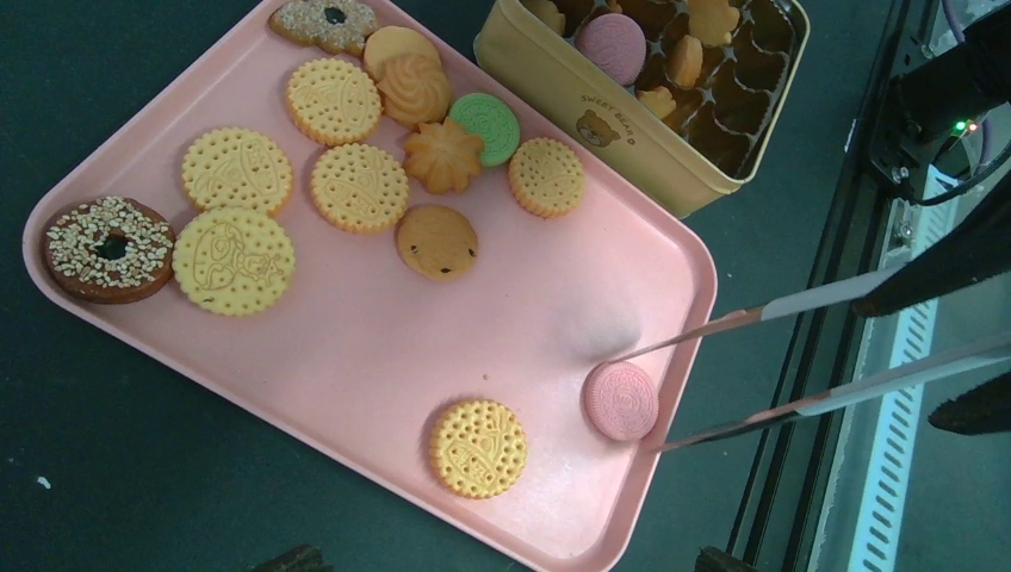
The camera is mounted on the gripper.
Question: Find the orange cookie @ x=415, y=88 in the camera frame (x right, y down, z forward) and report its coordinates in centimetres.
Answer: (-5.0, -10.7, 27.5)

